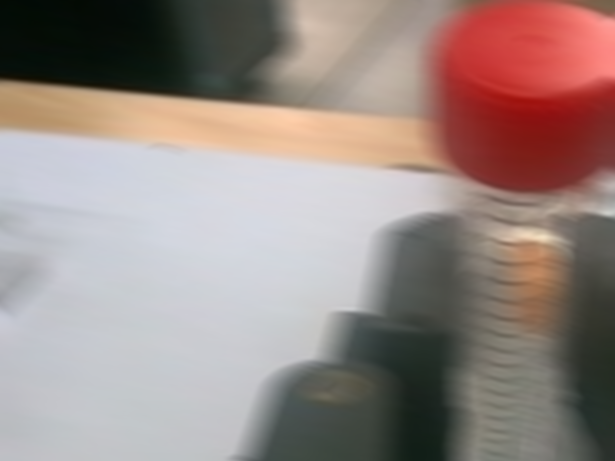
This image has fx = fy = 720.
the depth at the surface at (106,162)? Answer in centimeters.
47.0
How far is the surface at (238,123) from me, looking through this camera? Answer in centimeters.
54.0
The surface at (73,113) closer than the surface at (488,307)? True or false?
false
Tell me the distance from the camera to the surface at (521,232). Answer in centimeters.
7.3
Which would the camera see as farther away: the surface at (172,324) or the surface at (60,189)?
surface at (60,189)
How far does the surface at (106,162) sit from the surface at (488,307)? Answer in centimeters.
41.4
